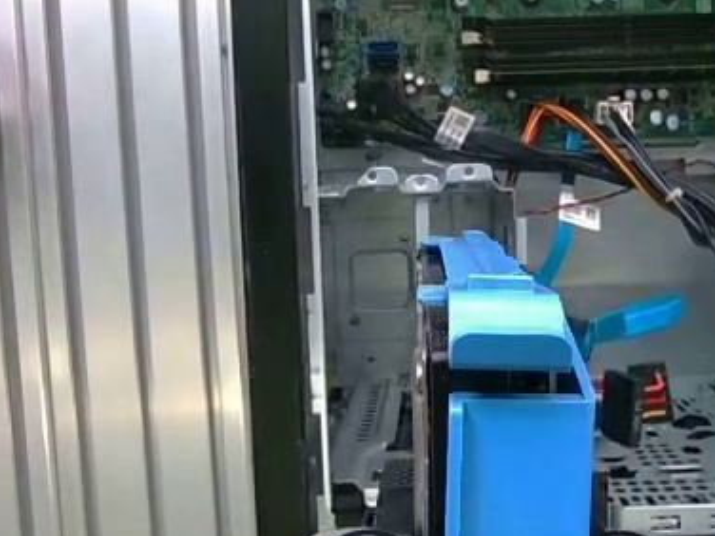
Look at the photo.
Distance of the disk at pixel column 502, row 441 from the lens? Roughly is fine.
11 centimetres
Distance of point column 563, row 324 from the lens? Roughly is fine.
11 centimetres
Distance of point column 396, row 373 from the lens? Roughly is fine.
45 centimetres
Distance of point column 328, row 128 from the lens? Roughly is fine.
41 centimetres
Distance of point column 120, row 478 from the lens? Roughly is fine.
48 centimetres
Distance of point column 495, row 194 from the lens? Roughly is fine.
30 centimetres
